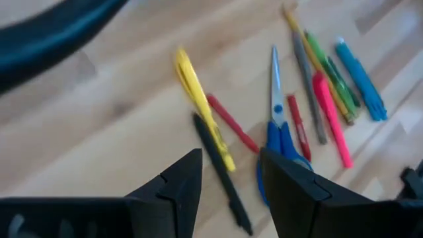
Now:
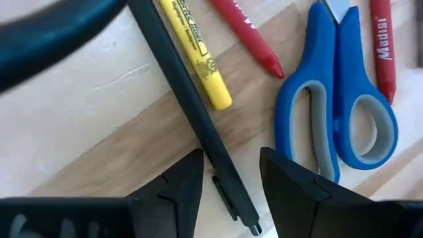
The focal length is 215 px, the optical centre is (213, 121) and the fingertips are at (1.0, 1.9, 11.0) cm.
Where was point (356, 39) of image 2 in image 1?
[288, 135]
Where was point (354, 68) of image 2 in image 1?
[289, 146]
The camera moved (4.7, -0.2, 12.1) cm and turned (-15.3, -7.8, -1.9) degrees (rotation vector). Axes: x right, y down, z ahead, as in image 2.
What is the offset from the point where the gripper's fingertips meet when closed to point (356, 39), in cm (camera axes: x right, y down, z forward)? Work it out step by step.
Match in image 1: (288, 135)
Lens distortion: small
Corrected for the turn = (288, 135) rotated by (15.3, 7.8, 1.9) degrees = (325, 79)
Disparity in y = 79 − 39 = 40 px
Pixels from centre = 79 − 121 = -42 px
Depth = (focal length × move down − pixels from centre × move ahead) / disparity = (215 × (-0.2) − (-42) × 12.1) / 40 = (-43 − (-508.2)) / 40 = 465.2 / 40 = 11.6 cm
Right of the camera ≈ 7.9 cm
Down from the camera ≈ -4.5 cm
Offset = (right, down, depth) − fingertips = (7.9, -4.5, 11.6) − (1.0, 1.9, 11.0) = (6.9, -6.4, 0.6) cm
Would closing now pinch that exact spot? no
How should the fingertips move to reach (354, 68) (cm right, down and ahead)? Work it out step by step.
Match in image 1: (289, 146)
Lens distortion: small
Corrected for the turn = (289, 146) rotated by (15.3, 7.8, 1.9) degrees = (324, 91)
Disparity in x = 324 − 354 = -30 px
Pixels from centre = 324 − 213 = 111 px
Depth = (focal length × move right − pixels from centre × move ahead) / disparity = (215 × 4.7 − 111 × 12.1) / (-30) = (1010.5 − 1343.1) / (-30) = -332.6 / (-30) = 11.1 cm
Right of the camera = (x − centre x) × depth / focal length = (354 − 213) × 11.1 / 215 = 7.3 cm
Down from the camera = (y − centre y) × depth / focal length = (68 − 121) × 11.1 / 215 = -2.7 cm
Offset = (right, down, depth) − fingertips = (7.3, -2.7, 11.1) − (1.0, 1.9, 11.0) = (6.3, -4.6, 0.1) cm
Would closing now pinch that exact spot? no
